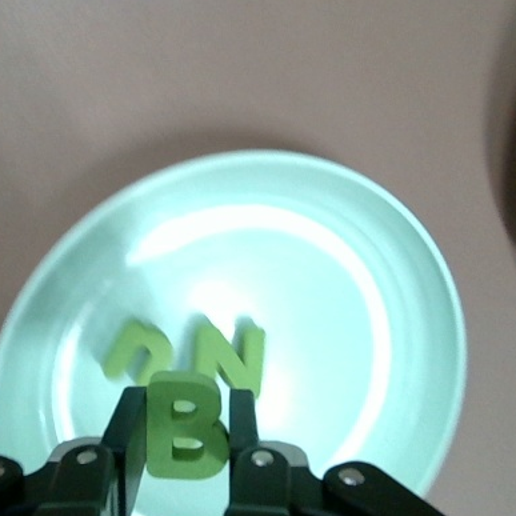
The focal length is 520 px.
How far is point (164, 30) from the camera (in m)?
0.193
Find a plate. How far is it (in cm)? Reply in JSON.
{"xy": [283, 243], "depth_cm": 21.8}
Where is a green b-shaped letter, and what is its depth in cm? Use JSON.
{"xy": [187, 436], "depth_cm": 14.5}
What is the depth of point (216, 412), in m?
0.145
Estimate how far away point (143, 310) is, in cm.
20.5
